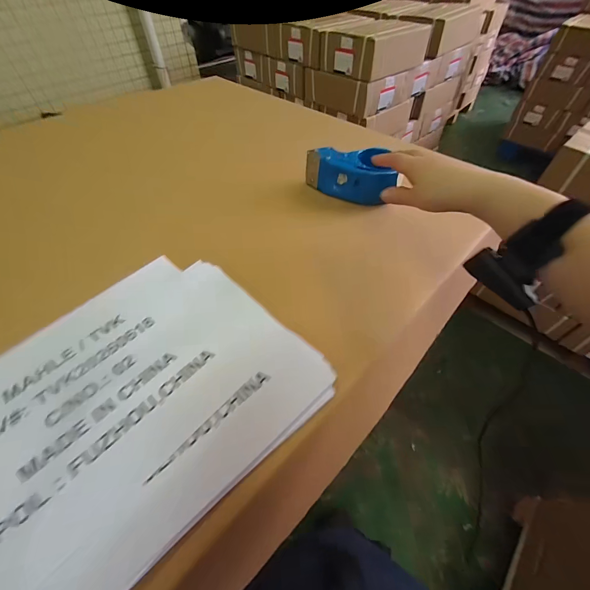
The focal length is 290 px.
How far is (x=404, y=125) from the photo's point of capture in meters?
1.736

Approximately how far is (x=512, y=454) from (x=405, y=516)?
553mm

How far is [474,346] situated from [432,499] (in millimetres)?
729

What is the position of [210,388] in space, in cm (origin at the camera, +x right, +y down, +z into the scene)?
(-8.3, 9.2, 28.4)

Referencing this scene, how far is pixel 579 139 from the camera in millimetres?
985

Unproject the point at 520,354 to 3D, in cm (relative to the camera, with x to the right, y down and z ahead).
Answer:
(102.0, 26.8, 130.4)

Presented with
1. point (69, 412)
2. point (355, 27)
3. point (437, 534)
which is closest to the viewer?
point (69, 412)

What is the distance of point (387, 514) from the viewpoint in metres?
1.071

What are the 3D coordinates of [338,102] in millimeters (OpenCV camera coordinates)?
(231, -1014, 1522)

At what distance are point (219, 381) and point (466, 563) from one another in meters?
1.301

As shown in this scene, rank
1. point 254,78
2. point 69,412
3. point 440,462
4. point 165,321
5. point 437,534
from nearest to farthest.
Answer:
point 69,412
point 165,321
point 437,534
point 440,462
point 254,78

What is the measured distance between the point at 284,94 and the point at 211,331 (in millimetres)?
1871

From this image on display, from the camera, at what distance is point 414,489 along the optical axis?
1106 millimetres

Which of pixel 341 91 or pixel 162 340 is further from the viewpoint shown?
pixel 341 91

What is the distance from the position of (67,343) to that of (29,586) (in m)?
0.195

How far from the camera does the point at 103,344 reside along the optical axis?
0.310 meters

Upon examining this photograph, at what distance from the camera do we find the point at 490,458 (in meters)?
1.223

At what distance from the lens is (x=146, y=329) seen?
0.323 meters

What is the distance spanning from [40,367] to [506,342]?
164.7 centimetres

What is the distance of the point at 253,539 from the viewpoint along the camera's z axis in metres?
0.267

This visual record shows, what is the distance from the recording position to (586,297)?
9.76 inches

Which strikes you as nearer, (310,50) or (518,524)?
(518,524)
